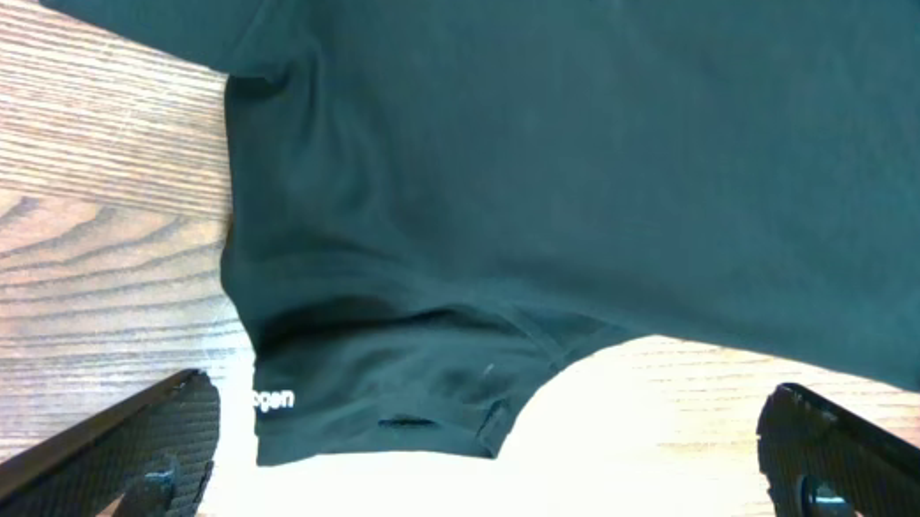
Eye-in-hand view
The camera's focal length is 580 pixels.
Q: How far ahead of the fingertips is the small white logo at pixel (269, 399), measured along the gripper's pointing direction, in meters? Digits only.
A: 0.130
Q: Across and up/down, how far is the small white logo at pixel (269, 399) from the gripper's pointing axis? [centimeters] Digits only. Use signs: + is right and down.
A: -10.5, 13.1
